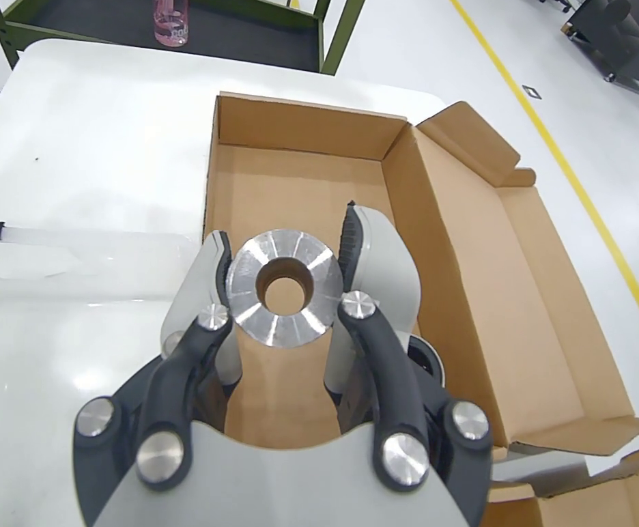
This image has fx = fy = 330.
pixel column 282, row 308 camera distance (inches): 11.7
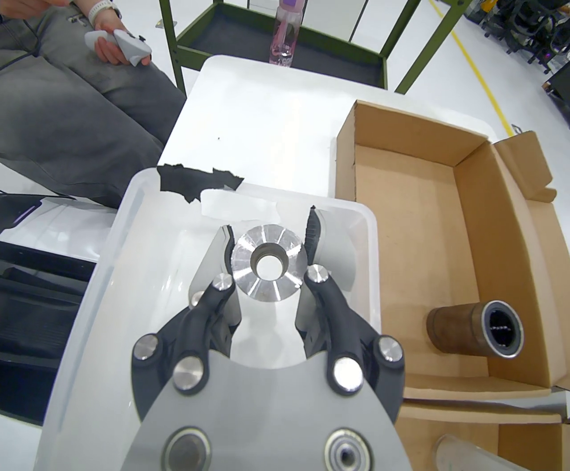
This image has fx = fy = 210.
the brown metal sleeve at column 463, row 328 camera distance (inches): 7.6
